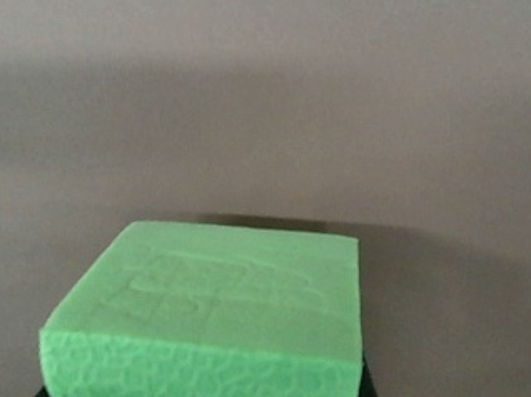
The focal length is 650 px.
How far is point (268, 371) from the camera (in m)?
0.117
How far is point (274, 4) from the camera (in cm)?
17.4
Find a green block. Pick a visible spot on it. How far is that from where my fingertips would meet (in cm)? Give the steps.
Where the fingertips would meet: pixel (216, 396), depth ≈ 16.4 cm
Green block: pixel (202, 354), depth ≈ 11.7 cm
Forward = object depth - fingertip depth = 11.7 - 16.4 = -4.7 cm
Right of the fingertips ≈ 0.0 cm
Down from the fingertips ≈ -2.6 cm
Distance = √(forward² + right² + down²) = √((-4.7)² + 0.0² + (-2.6)²) = 5.4 cm
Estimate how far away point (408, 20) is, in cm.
17.1
